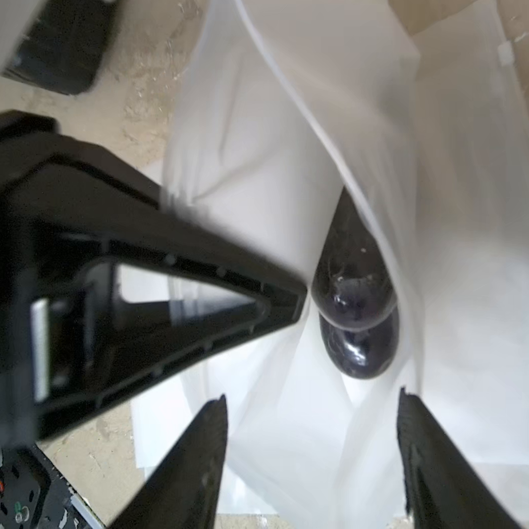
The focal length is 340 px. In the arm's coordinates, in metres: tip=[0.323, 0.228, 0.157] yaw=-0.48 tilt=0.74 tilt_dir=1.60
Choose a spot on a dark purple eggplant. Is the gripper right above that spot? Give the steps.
Dark purple eggplant: at (355, 300)
Going straight down, the gripper lands at: (361, 376)
Gap right in the picture ≈ 0.004 m
Gap up in the picture ≈ 0.029 m
Picture right, in the arm's axes = (cos(yaw), sin(yaw)) = (cos(-0.48), sin(-0.48)) = (0.887, -0.462)
Picture up, in the arm's axes = (-sin(yaw), cos(yaw)) = (0.462, 0.887)
Move = gap right · picture right + gap up · picture up = 0.004 · (0.887, -0.462) + 0.029 · (0.462, 0.887) = (0.017, 0.024) m
New position = tip + move = (0.323, 0.228) + (0.017, 0.024) = (0.340, 0.252) m
Distance to move = √(0.017² + 0.024²) = 0.029 m
Lined up (within 0.02 m)? 0.029 ≥ 0.02, so no
